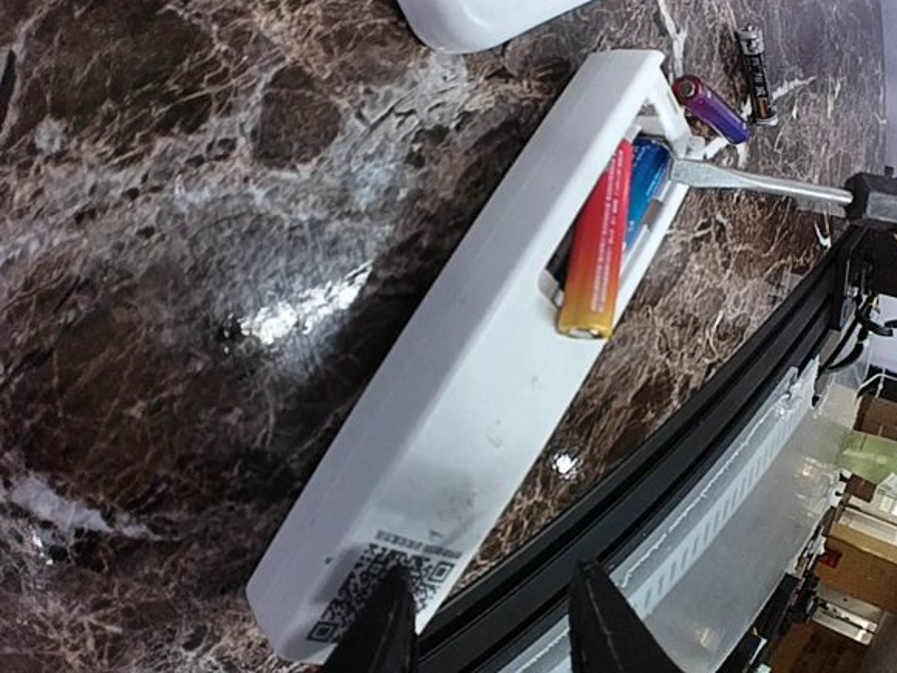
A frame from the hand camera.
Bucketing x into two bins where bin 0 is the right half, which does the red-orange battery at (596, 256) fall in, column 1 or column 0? column 0
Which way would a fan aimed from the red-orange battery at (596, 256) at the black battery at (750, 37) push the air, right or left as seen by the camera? right
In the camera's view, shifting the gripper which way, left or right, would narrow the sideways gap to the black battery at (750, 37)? right
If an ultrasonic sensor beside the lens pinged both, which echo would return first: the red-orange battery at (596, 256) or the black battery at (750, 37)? the red-orange battery
